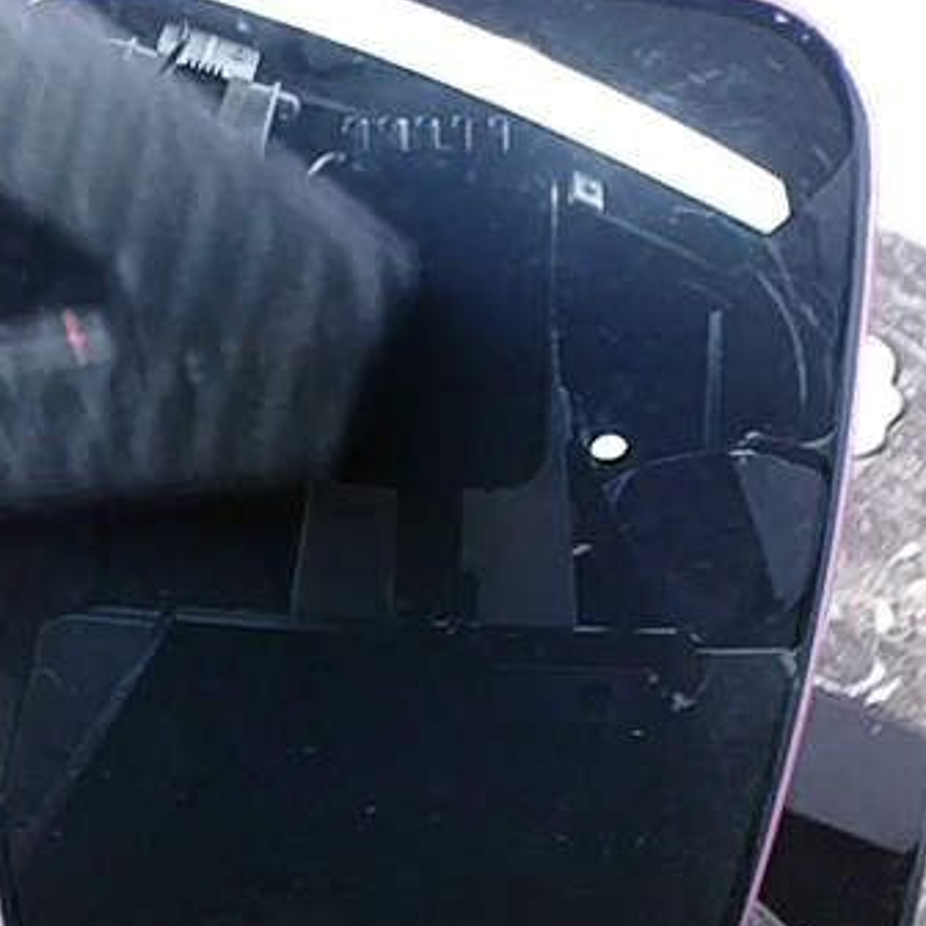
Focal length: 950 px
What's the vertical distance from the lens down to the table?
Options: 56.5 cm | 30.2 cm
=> 30.2 cm
